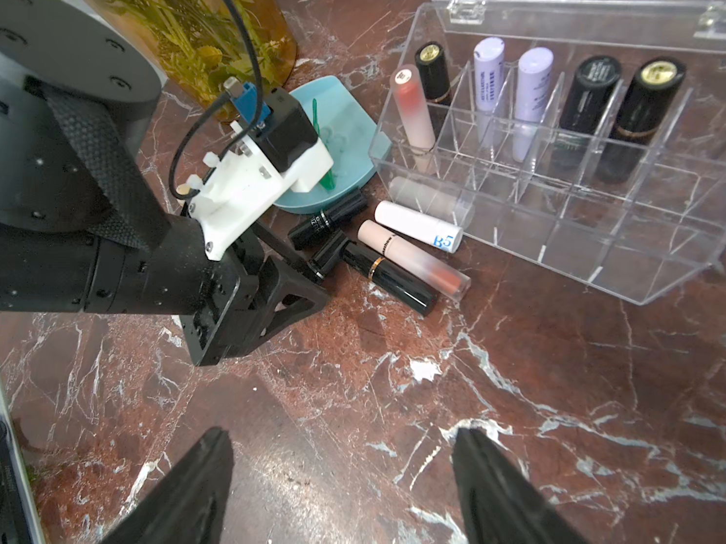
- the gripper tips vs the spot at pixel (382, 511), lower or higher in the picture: higher
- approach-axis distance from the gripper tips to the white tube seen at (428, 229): 16 centimeters
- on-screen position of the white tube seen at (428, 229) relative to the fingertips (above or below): above
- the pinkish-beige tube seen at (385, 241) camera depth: 25 centimeters
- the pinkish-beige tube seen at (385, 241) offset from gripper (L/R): 3 centimeters right
